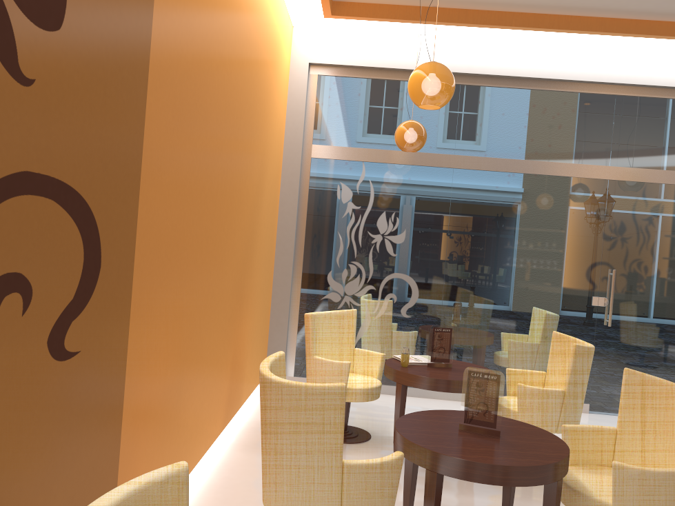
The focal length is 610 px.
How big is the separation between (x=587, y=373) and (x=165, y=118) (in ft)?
11.4

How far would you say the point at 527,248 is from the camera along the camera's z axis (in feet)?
21.5

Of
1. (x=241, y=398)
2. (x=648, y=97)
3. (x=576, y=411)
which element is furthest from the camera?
(x=648, y=97)

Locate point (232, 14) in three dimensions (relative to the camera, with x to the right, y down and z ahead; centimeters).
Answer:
(-67, -153, 391)

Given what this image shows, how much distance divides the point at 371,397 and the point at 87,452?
2.95 meters

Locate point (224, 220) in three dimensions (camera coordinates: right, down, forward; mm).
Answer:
(-768, -218, 4147)

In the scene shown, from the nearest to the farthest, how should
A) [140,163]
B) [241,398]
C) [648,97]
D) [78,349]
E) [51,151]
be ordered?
[51,151] < [78,349] < [140,163] < [241,398] < [648,97]

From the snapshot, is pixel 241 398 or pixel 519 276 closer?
pixel 241 398

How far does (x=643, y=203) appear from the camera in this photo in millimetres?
6490

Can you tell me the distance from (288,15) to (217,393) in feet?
12.7

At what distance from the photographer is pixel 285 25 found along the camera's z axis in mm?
6017

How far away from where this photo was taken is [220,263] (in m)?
4.15

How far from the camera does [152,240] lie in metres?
2.78

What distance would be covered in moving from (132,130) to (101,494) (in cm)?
146

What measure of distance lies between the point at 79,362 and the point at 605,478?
2718 mm

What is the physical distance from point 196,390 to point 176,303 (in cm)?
79

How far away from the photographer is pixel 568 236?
6.53 m

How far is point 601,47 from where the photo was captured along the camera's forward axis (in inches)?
252

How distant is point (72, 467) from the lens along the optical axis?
216cm

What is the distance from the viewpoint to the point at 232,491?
3.82m

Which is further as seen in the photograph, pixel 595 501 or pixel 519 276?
pixel 519 276

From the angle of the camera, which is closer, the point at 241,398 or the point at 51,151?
the point at 51,151

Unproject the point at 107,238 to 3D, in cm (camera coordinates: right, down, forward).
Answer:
(-87, -6, 230)
